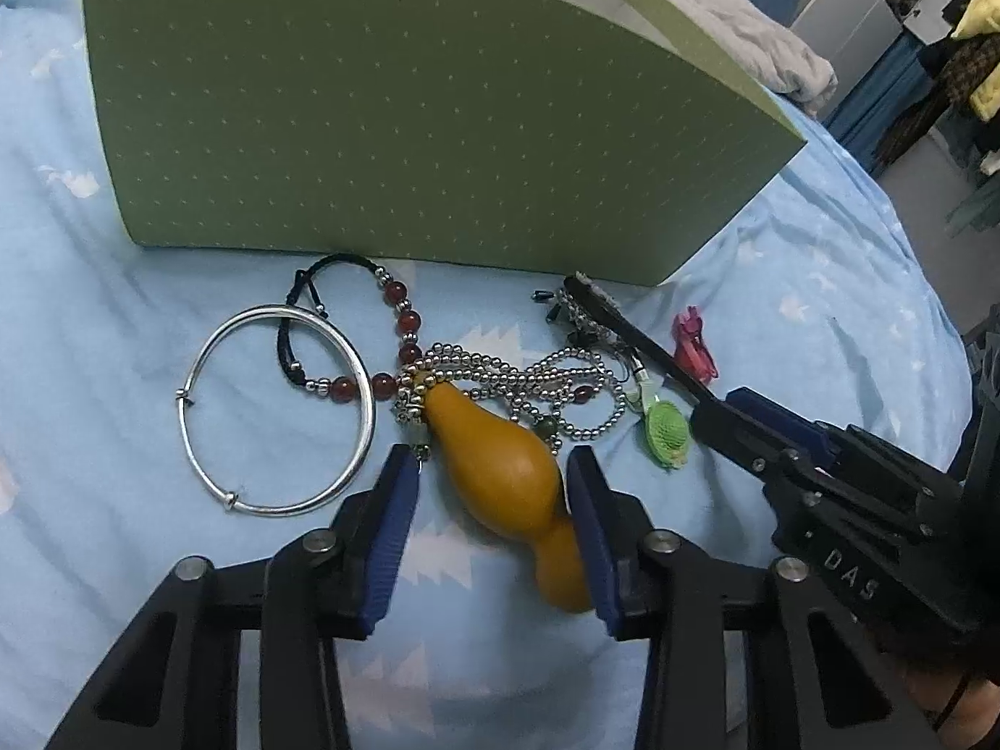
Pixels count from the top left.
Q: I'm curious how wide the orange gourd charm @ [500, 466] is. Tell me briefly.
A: Around 0.026m, I'd say.
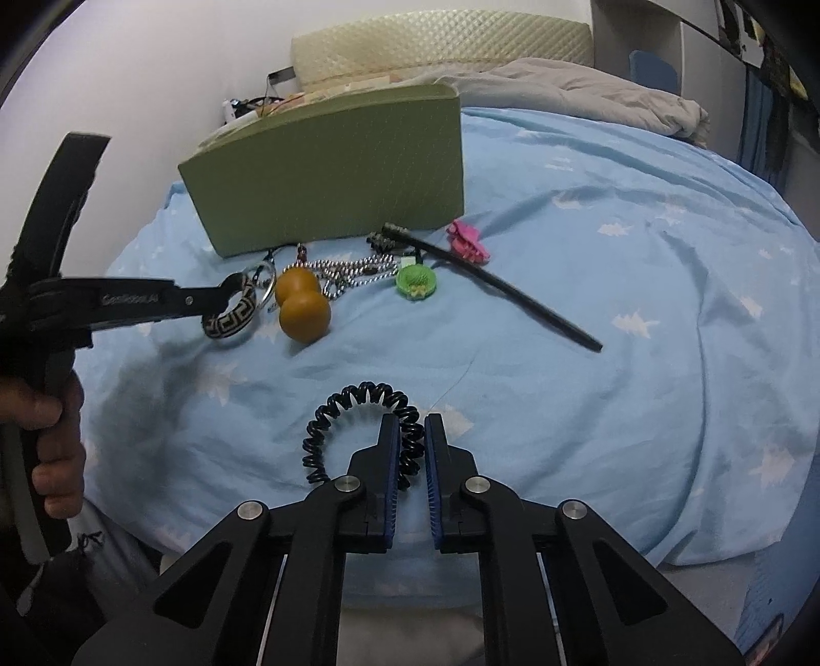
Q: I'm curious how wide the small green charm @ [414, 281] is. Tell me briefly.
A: Around 0.024m, I'd say.
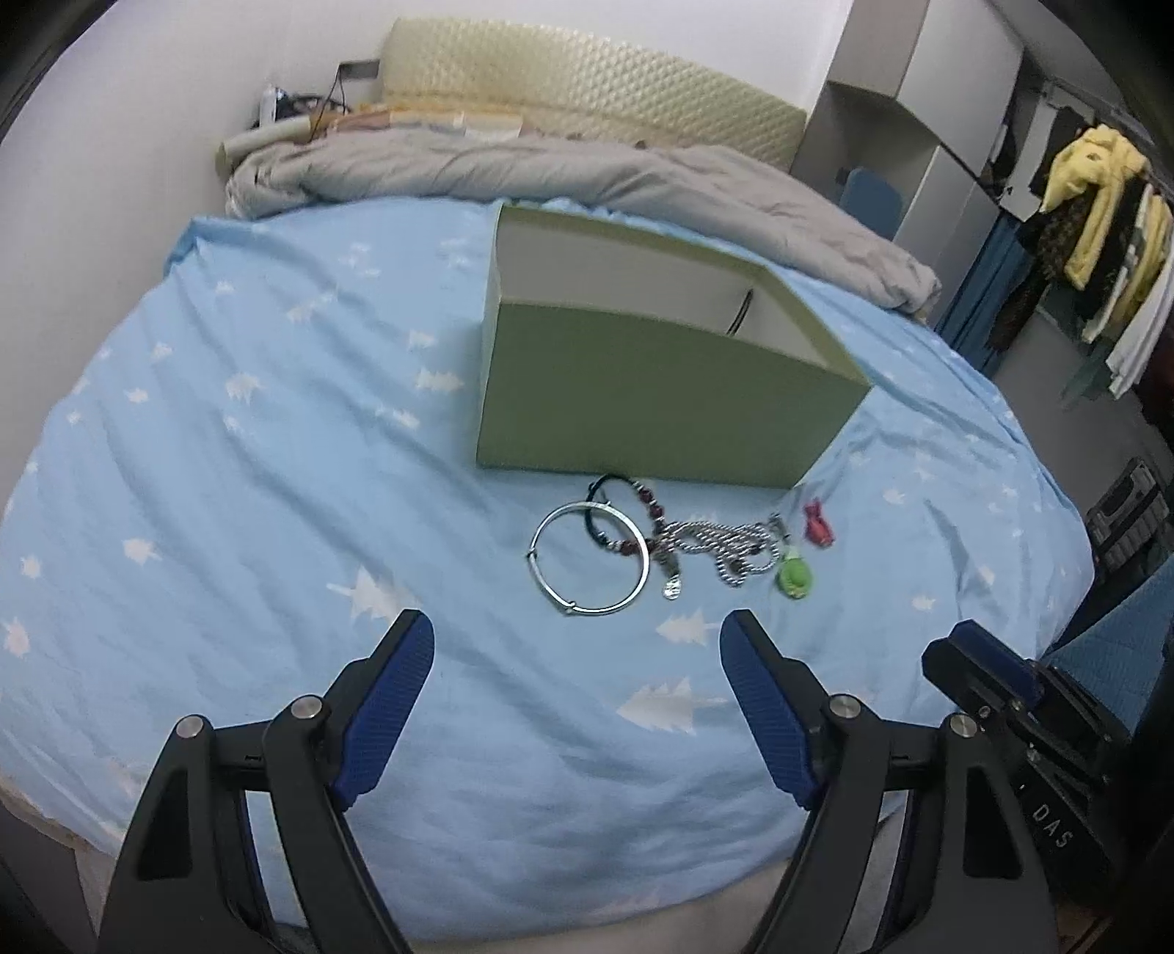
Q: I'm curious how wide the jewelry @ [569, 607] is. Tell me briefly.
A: Around 0.068m, I'd say.
